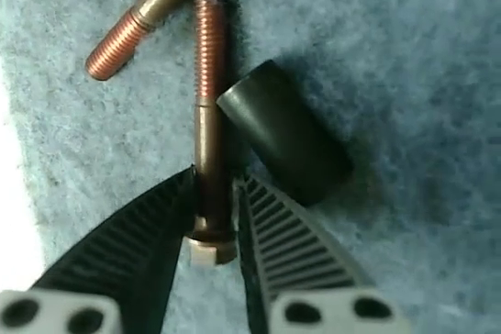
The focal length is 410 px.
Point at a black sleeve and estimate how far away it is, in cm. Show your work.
Position in the image: (285, 132)
Opposite edges: (244, 76), (329, 190)
Size in pixels = √((329 - 244)² + (190 - 76)²) = 142 px
Physical size ≈ 3.5 cm
Distance = focal length · physical size / size in pixels = 410 · 3.5 / 142 = 10.1 cm
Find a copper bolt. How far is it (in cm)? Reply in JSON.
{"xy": [211, 86], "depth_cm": 11.4}
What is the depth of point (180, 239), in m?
0.12
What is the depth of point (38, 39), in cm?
14.5
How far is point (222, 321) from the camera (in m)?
0.14
